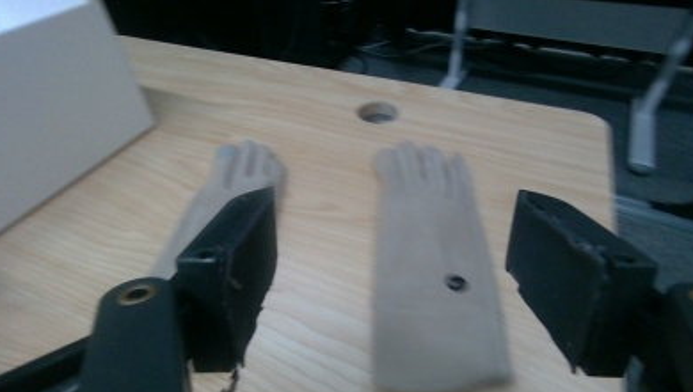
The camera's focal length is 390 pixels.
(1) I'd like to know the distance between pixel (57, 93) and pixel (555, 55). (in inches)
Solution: It comes to 83.3 in.
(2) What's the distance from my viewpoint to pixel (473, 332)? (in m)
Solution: 0.242 m, roughly.
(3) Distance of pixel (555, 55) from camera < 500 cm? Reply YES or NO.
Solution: YES
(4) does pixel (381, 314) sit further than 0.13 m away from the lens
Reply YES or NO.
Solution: YES
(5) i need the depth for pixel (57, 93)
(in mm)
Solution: Its depth is about 356 mm.
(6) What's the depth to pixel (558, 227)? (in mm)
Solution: The depth is 79 mm.
